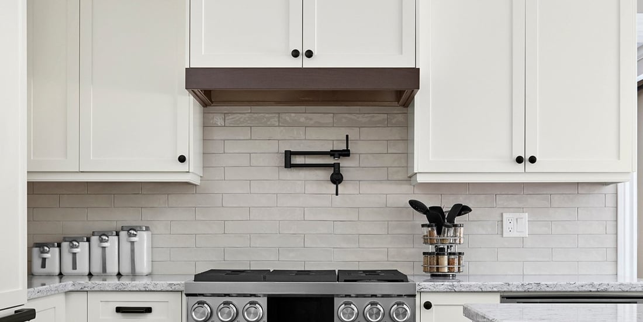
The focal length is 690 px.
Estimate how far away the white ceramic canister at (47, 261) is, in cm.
338.1
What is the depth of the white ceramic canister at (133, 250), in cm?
341.2
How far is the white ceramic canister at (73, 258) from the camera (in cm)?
338.9
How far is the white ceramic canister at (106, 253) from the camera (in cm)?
339.1
